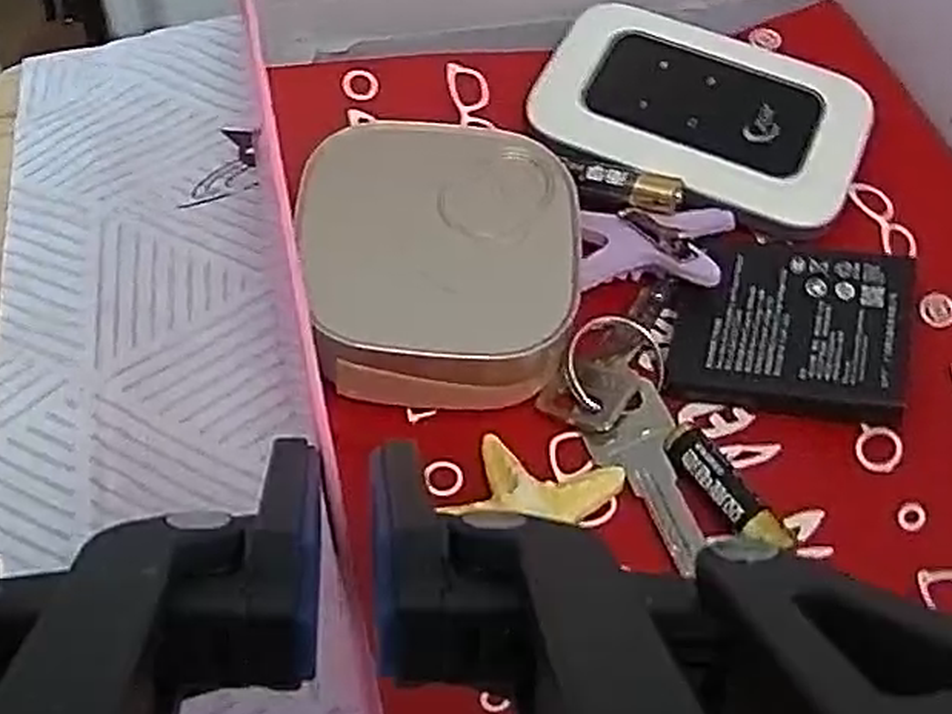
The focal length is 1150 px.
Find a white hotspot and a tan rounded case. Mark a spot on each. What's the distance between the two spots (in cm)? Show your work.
White hotspot: pixel (702, 114), depth ~ 33.0 cm
Tan rounded case: pixel (439, 266), depth ~ 28.6 cm
Offset across the image ~ 9.3 cm
Depth offset = 33.0 - 28.6 = 4.4 cm
Distance = sqrt(offset across the image**2 + depth offset**2) = sqrt(9.3**2 + 4.4**2) = 10.3 cm
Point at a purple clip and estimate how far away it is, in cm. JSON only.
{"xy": [642, 242], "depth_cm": 30.6}
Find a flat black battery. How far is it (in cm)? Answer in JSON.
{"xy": [794, 333], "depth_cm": 27.8}
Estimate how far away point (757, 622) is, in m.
0.081
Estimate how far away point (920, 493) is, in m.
0.247
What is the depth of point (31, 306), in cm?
32.1
